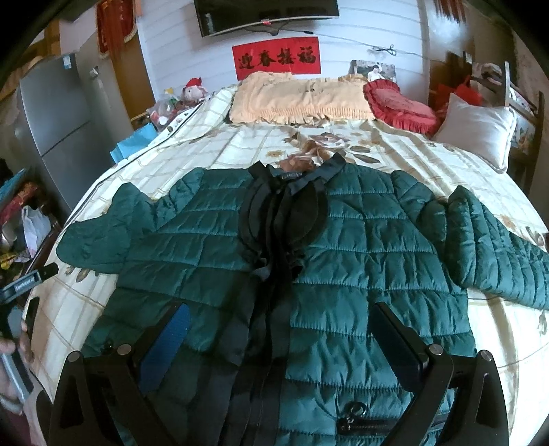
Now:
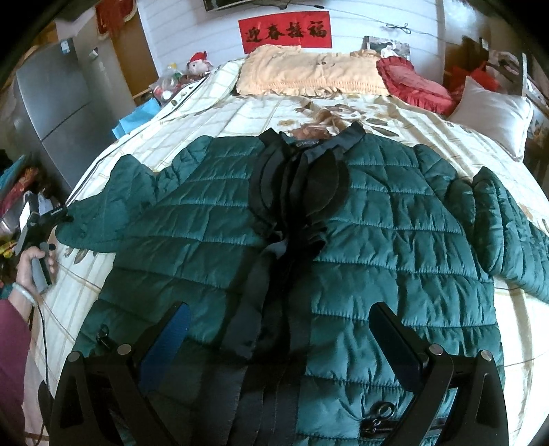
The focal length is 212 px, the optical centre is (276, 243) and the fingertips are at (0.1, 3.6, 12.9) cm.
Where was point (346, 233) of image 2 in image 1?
[322, 258]
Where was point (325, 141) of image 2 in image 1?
[308, 173]
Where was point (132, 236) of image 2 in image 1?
[134, 260]
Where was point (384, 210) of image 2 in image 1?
[358, 236]
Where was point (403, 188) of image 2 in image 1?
[377, 214]
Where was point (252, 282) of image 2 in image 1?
[241, 300]
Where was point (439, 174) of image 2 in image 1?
[414, 197]
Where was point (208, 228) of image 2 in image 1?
[203, 255]
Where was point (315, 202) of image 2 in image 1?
[296, 231]
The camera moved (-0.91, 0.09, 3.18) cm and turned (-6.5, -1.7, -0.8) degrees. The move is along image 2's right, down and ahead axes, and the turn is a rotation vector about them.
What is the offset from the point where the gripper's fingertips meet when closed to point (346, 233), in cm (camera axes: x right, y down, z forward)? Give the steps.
Match in image 1: (322, 258)
Lens distortion: too large to triangulate
Depth ≈ 18.9 cm
Right of the camera ≈ 6.4 cm
Down from the camera ≈ -0.9 cm
From the fingertips = (right, down, depth) - fingertips = (6.4, -0.9, 18.9) - (0.1, 3.6, 12.9) = (6.3, -4.5, 6.0) cm
Would the fingertips close on that exact spot? no
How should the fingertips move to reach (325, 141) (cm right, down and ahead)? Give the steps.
Match in image 1: (308, 173)
Lens distortion: too large to triangulate
Depth ≈ 26.8 cm
Right of the camera ≈ 6.8 cm
Down from the camera ≈ -14.4 cm
From the fingertips = (right, down, depth) - fingertips = (6.8, -14.4, 26.8) - (0.1, 3.6, 12.9) = (6.7, -18.0, 13.9) cm
Would the fingertips close on that exact spot? no
